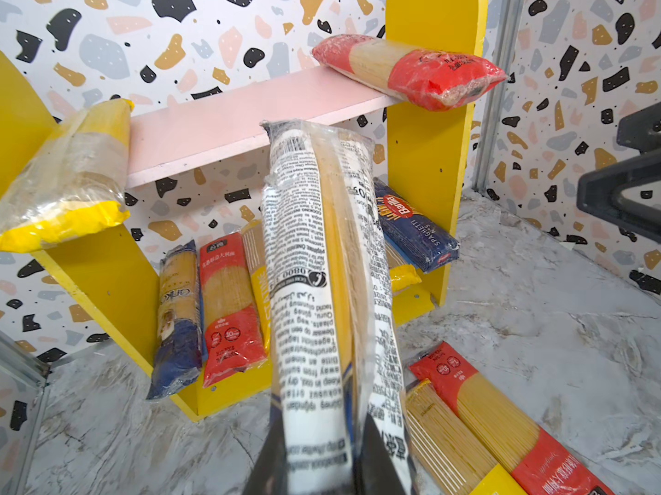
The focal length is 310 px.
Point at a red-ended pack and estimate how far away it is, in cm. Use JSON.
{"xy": [232, 335], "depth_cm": 42.3}
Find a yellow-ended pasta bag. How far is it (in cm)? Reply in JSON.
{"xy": [61, 203], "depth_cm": 21.1}
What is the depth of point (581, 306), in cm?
58.7
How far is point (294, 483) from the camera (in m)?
0.070
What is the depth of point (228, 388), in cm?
55.9
